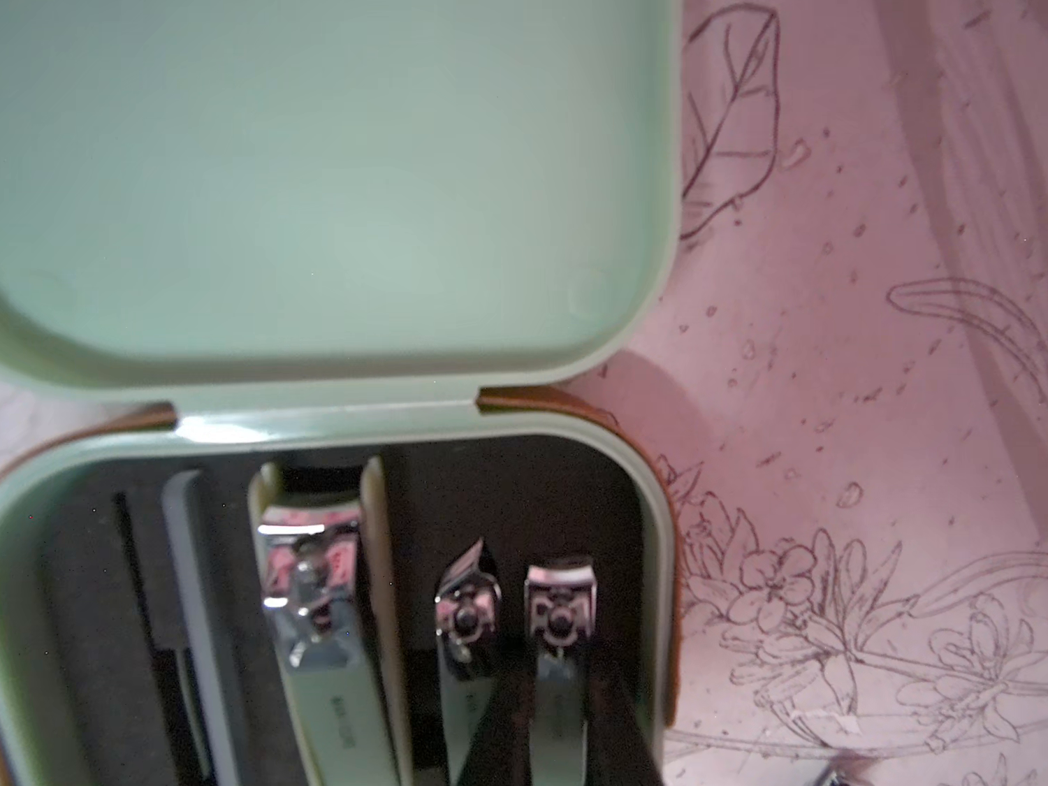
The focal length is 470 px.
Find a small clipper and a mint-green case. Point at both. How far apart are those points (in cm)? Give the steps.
Small clipper: pixel (467, 598), depth ≈ 8.4 cm
Mint-green case: pixel (300, 219), depth ≈ 7.1 cm
Offset in the image plane ≈ 6.3 cm
Depth offset = 8.4 - 7.1 = 1.3 cm
Distance = sqrt(offset in the image plane^2 + depth offset^2) = sqrt(6.3^2 + 1.3^2) = 6.4 cm
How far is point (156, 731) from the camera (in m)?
0.08
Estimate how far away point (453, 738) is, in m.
0.09
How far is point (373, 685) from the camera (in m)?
0.08
